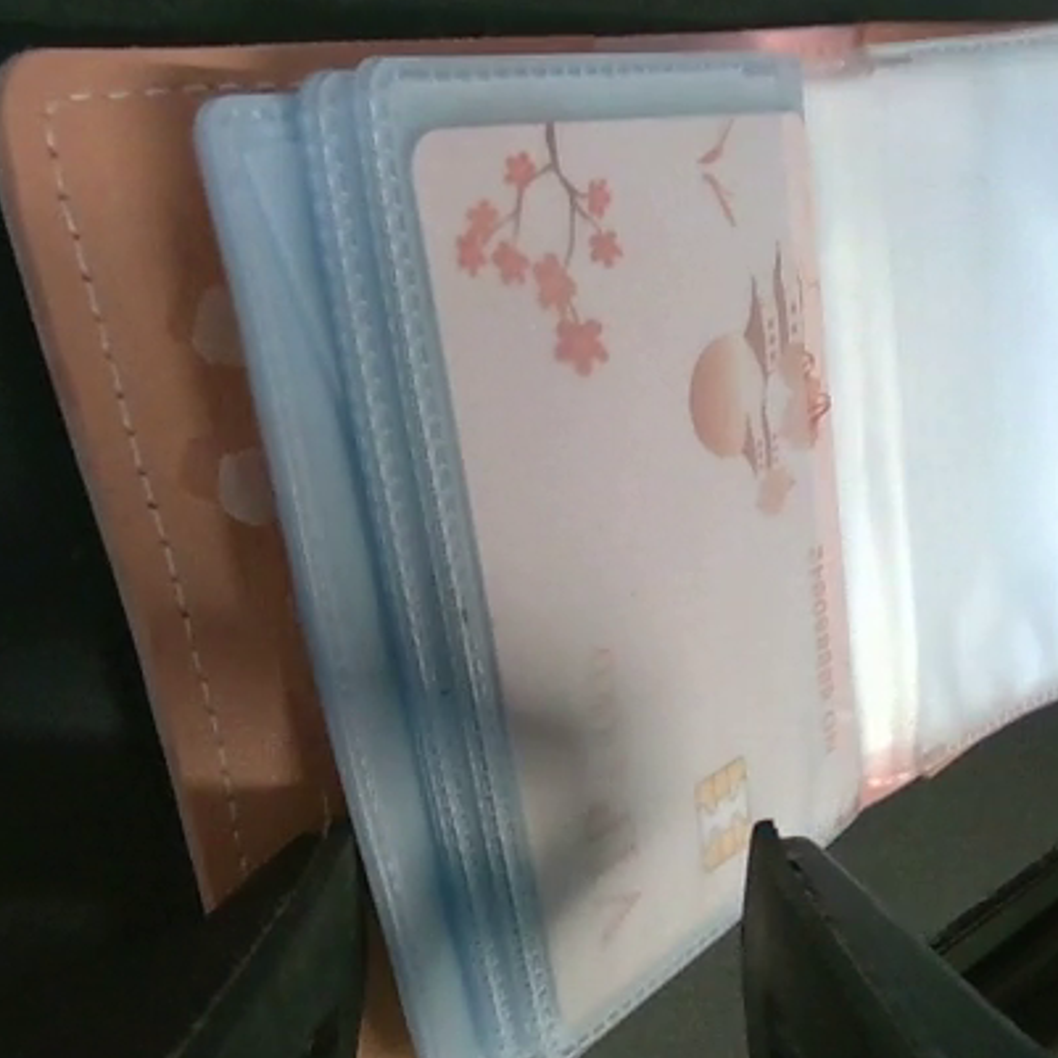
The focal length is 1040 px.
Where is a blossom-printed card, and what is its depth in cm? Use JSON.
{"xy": [626, 291], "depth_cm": 9.2}
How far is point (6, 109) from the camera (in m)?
0.070
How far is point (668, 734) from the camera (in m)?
0.103
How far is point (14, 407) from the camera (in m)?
0.078
